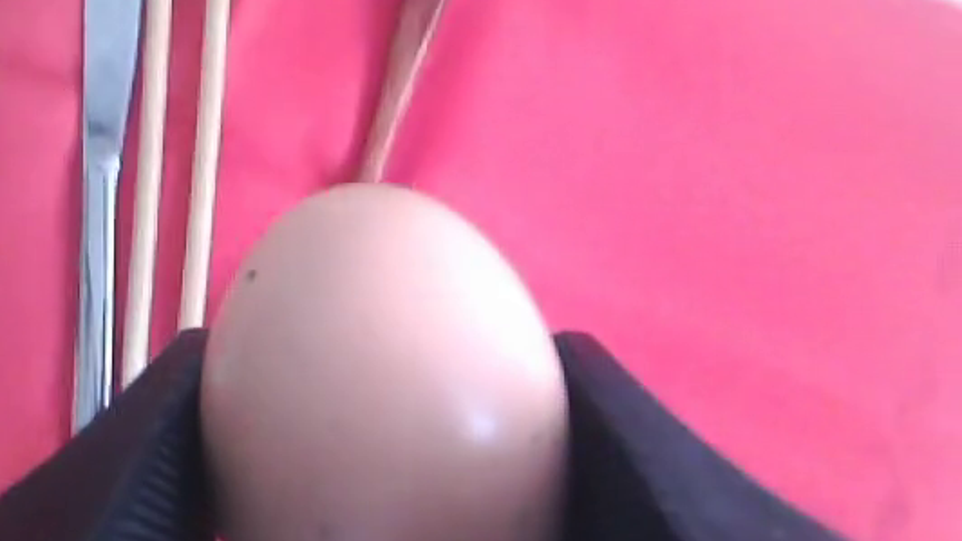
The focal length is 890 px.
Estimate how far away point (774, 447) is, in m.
0.26
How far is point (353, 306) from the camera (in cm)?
9.3
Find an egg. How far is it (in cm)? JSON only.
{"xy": [386, 413], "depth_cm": 8.7}
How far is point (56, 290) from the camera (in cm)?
26.3
